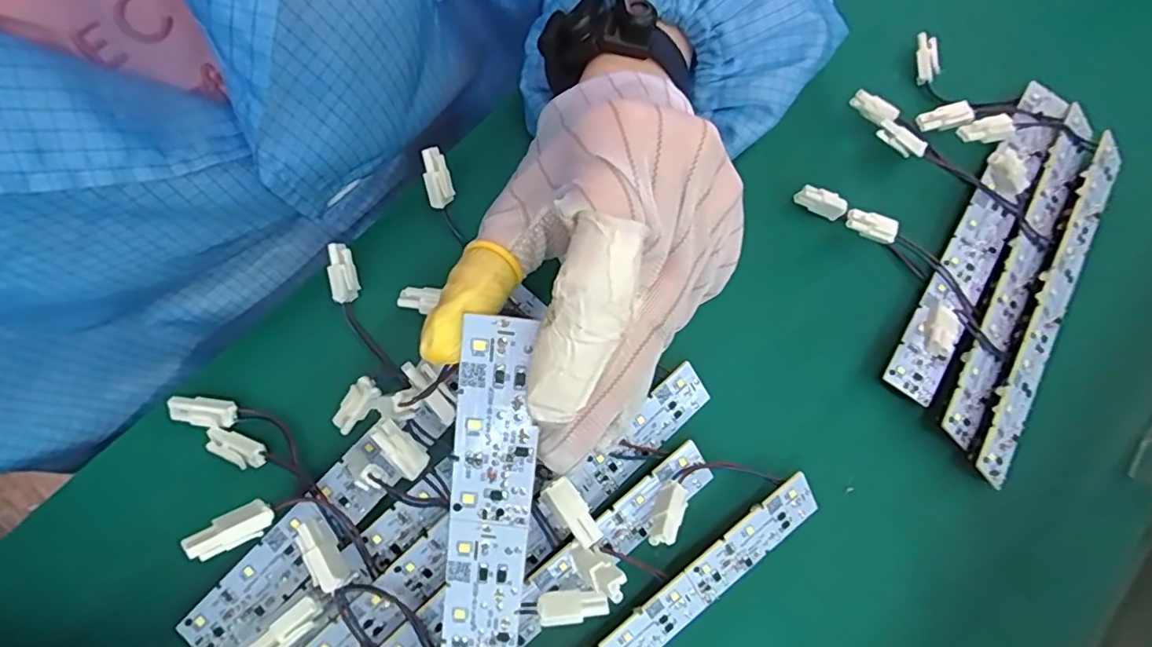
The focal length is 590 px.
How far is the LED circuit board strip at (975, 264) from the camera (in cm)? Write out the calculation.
Edges: (1053, 92), (904, 394)
Physical size ~ 16.6 cm
Size in pixels = sqrt((1053 - 904)**2 + (394 - 92)**2) = 337 px
Distance = focal length * physical size / size in pixels = 590 * 16.6 / 337 = 29.1 cm
